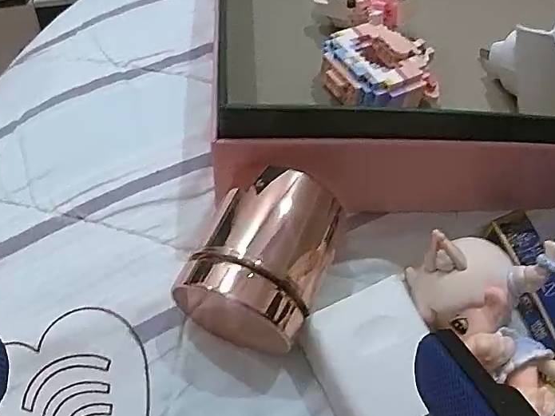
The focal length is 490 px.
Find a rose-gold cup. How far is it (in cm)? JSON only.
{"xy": [251, 280], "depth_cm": 14.8}
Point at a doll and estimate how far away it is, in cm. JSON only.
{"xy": [465, 287], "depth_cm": 14.5}
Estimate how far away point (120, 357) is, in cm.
17.1
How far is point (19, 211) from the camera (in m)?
0.209
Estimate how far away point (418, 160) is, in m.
0.176
